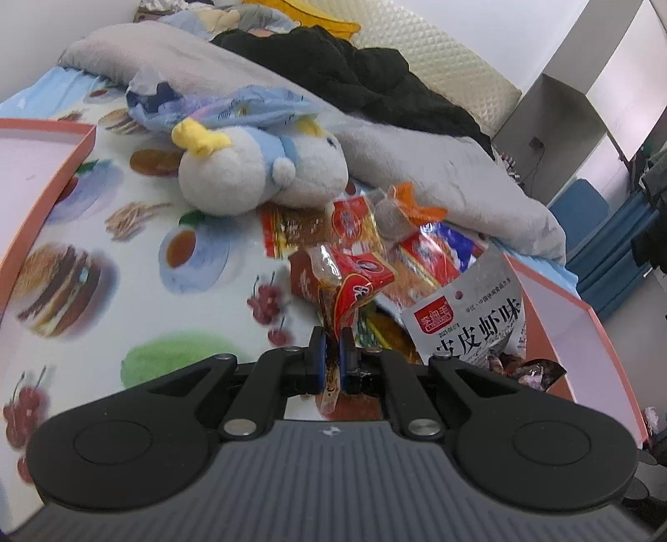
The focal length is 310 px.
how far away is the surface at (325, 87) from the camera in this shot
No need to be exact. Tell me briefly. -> 576 millimetres.
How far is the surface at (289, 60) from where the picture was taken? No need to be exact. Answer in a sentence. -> The camera is 569 millimetres from the surface at (289, 60).
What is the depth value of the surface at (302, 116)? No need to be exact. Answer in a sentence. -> The depth is 347 millimetres.
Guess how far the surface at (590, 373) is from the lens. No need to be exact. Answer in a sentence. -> The depth is 412 millimetres.
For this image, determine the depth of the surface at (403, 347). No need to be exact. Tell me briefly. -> Roughly 285 millimetres.
